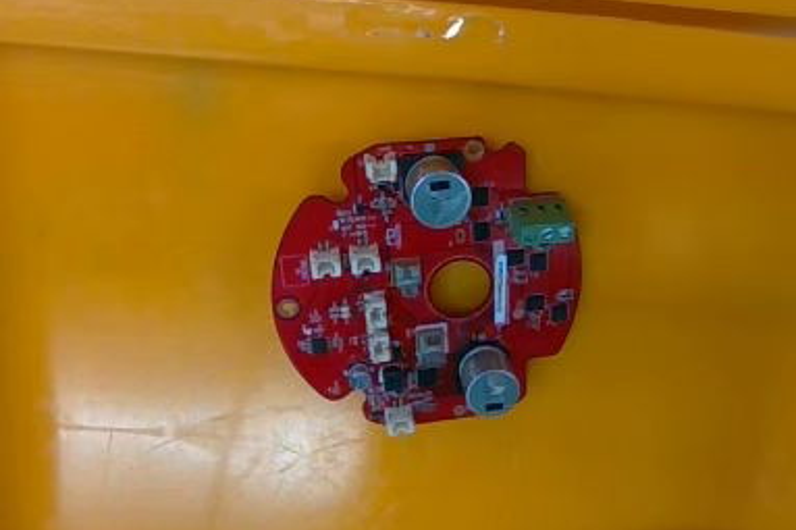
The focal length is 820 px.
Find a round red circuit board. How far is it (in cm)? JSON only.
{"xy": [354, 289], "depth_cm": 23.6}
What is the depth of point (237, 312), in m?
0.251
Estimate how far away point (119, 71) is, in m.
0.222
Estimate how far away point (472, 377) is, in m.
0.240
